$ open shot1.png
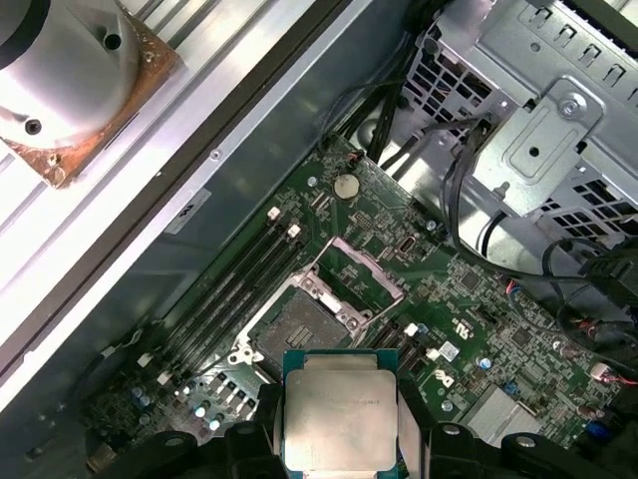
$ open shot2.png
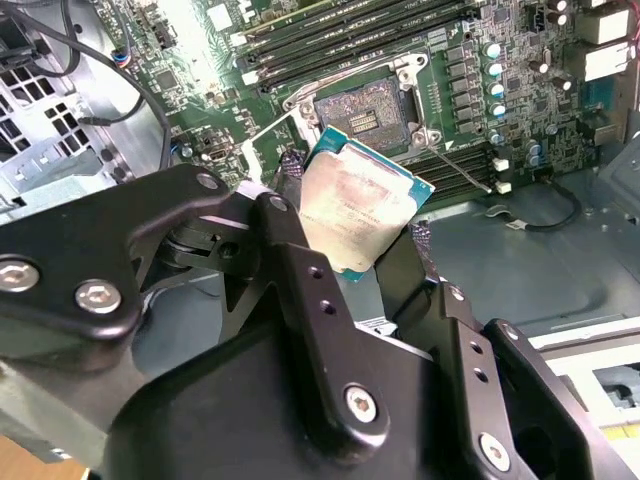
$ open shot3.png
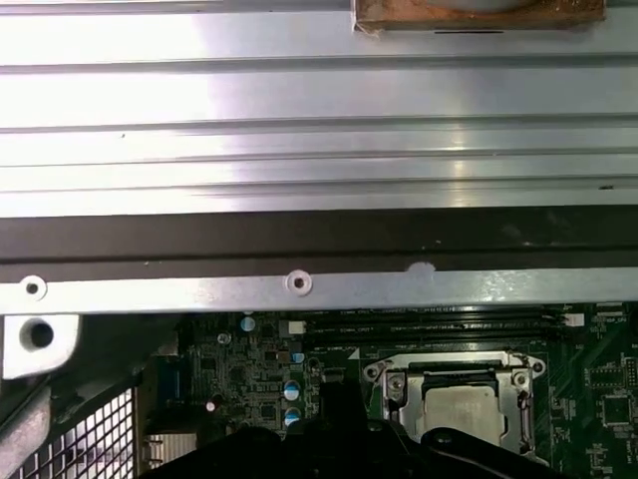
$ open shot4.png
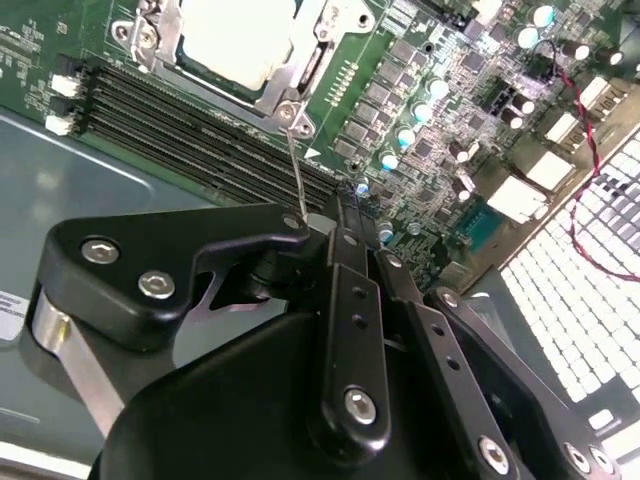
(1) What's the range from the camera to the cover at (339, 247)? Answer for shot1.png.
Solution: 0.313 meters.
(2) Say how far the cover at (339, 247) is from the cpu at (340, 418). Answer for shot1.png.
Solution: 0.176 meters.
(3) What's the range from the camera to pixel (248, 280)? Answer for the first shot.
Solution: 0.311 meters.
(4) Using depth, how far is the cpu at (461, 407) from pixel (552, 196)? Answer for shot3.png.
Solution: 0.151 meters.
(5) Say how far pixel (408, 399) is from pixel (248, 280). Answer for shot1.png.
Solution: 0.195 meters.
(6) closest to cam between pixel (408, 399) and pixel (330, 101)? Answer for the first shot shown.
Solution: Pixel (408, 399).
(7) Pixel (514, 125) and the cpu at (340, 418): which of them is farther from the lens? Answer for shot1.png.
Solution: Pixel (514, 125).
